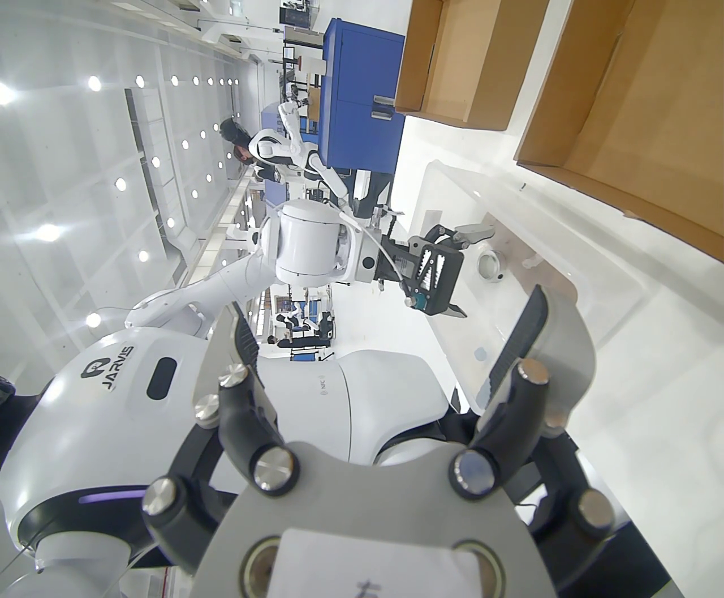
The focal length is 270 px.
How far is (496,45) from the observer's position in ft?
1.035

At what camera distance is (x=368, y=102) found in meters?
1.289

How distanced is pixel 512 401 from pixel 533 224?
25.3cm

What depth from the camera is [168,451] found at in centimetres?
29.2

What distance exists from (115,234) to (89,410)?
4.674 m

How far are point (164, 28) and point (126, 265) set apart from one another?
3984 millimetres

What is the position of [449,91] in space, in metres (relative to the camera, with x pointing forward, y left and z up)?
(0.500, -0.150, 0.362)

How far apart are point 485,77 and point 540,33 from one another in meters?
0.085

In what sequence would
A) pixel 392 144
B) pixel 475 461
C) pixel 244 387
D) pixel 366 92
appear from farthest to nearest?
1. pixel 392 144
2. pixel 366 92
3. pixel 244 387
4. pixel 475 461

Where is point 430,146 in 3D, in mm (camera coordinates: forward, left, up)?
(569, -129, 289)

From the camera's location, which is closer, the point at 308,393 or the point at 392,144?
the point at 308,393

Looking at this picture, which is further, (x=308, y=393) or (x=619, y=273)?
(x=308, y=393)

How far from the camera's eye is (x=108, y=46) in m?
3.032

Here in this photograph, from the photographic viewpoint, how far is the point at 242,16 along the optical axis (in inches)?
183.85

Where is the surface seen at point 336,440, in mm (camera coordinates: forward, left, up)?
(416, 52, -246)

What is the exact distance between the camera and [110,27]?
9.612 feet

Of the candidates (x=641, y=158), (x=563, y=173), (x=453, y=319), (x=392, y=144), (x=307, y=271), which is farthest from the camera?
(x=392, y=144)

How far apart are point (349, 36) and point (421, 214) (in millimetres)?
1228

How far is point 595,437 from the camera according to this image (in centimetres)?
26.7

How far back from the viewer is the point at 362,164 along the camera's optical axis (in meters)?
1.430

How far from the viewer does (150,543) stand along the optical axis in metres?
0.268

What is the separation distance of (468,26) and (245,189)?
6.235 m

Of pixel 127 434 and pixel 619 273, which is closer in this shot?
pixel 619 273
